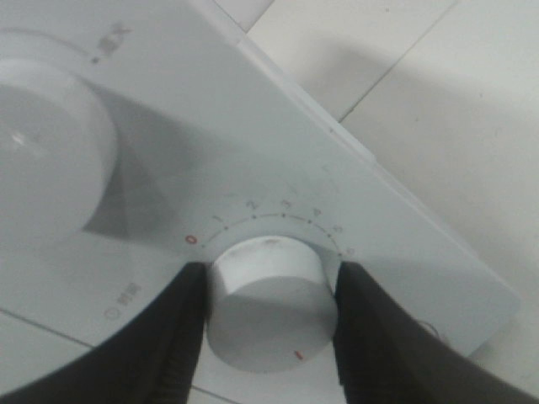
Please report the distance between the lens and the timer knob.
11.0 centimetres
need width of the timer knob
3.3 centimetres
